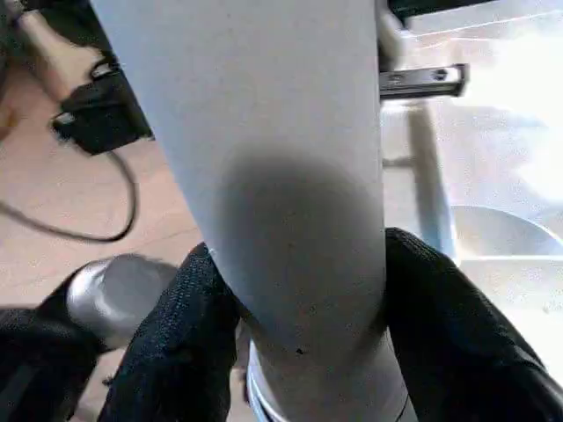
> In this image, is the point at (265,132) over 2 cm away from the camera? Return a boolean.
True
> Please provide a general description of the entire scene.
A large, smooth, pale grey or white object extends from the top of the view down between two black gripper fingers. A dark cable, a silvery cylindrical item and other dark equipment appear blurred on the left over a brownish surface. On the right there are a metal bracket-like part and bright, whitish surfaces.
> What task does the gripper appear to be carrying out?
Grasping or holding a pale, smooth object.
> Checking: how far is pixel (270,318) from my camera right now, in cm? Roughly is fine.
8 cm.
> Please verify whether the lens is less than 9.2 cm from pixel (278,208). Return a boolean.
True
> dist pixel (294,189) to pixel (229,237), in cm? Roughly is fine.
2 cm.
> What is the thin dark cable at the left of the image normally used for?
A cable of this kind is normally used to carry electrical power or signals between devices.
